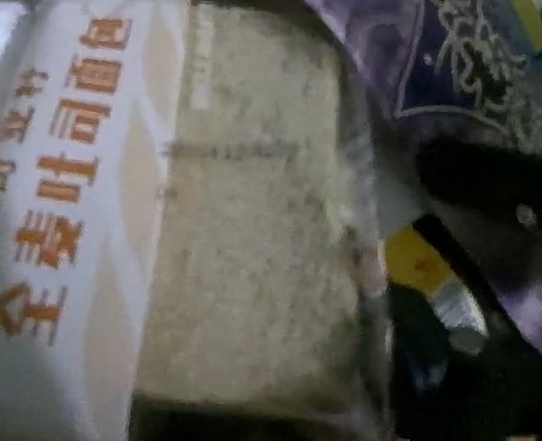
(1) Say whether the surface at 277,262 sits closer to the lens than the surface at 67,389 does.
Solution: No.
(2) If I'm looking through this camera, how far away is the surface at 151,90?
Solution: 0.116 m.
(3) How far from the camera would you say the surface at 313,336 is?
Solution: 0.097 m.
